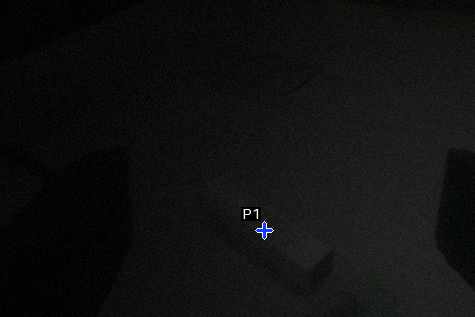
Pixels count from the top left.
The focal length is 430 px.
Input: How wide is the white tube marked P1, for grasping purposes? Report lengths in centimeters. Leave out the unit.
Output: 2.2
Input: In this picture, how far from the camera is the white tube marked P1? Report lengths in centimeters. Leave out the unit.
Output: 22.7
